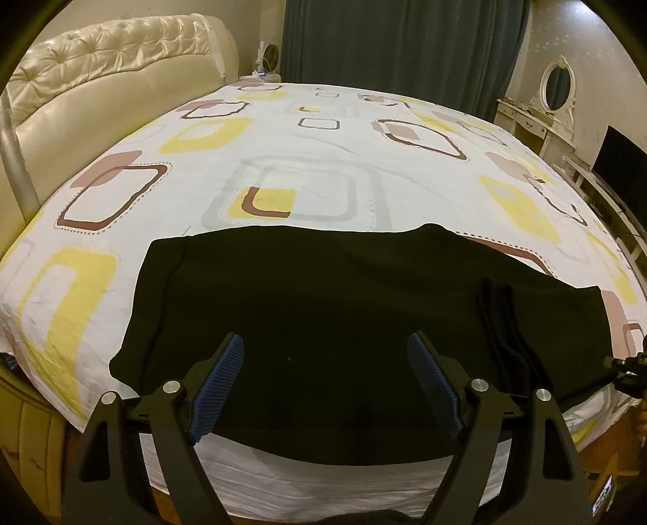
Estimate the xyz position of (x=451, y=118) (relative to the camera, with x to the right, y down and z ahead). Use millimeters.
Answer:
(628, -757, 956)

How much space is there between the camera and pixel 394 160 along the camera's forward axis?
45.7 centimetres

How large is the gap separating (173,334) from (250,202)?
0.218 meters

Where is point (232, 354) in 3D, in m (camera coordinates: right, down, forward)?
(-0.042, 0.038, 0.100)

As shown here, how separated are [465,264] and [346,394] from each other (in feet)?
0.629

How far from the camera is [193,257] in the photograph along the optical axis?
0.713 ft

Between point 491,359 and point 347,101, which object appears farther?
point 347,101

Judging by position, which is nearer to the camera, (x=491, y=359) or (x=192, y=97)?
(x=491, y=359)

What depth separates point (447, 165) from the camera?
48.4cm

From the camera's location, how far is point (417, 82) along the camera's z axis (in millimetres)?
2076

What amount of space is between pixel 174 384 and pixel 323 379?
11.1 cm

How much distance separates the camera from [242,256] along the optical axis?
8.81 inches

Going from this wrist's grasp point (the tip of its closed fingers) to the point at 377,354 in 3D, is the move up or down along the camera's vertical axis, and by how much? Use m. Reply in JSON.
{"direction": "down", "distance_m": 0.030}

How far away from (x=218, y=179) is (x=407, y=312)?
0.353 m

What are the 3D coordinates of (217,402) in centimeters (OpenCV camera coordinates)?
(-4.2, 5.1, 7.8)

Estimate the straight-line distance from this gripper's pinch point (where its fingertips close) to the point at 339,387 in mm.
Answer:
55

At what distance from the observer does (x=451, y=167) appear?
480 mm

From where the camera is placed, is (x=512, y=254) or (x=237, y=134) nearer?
(x=512, y=254)

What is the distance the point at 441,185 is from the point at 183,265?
0.434m

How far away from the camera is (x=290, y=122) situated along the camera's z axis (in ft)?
1.930

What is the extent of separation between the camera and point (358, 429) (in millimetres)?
139

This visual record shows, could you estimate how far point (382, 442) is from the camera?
13.4 centimetres

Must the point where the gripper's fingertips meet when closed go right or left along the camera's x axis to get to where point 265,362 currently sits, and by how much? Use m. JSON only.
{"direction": "left", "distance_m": 0.043}

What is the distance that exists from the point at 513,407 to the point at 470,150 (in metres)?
0.792

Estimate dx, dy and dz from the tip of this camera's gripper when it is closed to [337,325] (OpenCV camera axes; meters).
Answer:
(0.009, 0.009, 0.058)

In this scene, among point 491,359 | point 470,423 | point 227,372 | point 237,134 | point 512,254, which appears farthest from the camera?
point 237,134

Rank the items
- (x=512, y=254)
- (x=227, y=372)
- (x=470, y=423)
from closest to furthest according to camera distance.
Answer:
1. (x=470, y=423)
2. (x=227, y=372)
3. (x=512, y=254)
